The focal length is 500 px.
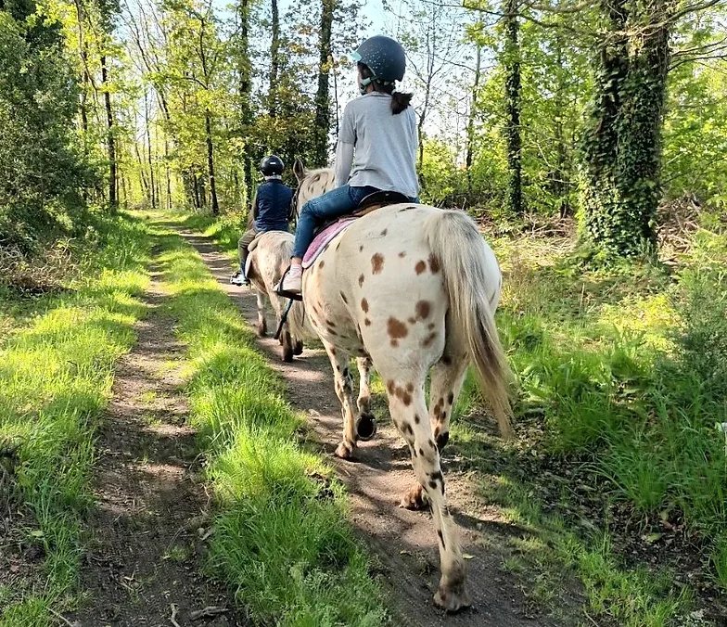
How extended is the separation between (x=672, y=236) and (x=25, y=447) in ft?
32.8

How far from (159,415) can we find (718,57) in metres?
9.66

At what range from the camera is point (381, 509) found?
11.6 feet

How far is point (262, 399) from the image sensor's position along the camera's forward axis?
15.5ft

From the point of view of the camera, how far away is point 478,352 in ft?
9.02

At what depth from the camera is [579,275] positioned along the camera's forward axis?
870cm

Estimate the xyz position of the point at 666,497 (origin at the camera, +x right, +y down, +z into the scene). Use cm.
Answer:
(204, 124, 340)

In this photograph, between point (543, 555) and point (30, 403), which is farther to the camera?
point (30, 403)

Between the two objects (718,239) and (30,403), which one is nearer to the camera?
(30,403)

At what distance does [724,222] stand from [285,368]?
28.3ft

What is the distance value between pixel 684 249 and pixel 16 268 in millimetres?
11681

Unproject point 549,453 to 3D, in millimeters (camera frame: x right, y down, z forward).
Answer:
(1572, 1180, 4266)

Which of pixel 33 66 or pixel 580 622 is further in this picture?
pixel 33 66

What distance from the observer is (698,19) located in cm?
847

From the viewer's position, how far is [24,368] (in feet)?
15.9

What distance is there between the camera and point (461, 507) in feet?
11.8

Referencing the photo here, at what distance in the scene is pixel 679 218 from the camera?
9531 mm

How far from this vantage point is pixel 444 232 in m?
2.74

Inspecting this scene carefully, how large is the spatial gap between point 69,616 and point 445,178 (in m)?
21.0

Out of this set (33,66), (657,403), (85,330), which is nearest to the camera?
(657,403)

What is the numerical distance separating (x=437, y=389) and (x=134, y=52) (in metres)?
45.0

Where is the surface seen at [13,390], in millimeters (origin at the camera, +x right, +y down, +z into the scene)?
(-2971, 657, 4281)

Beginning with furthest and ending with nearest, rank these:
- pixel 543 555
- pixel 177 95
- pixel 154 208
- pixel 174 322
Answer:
pixel 154 208
pixel 177 95
pixel 174 322
pixel 543 555
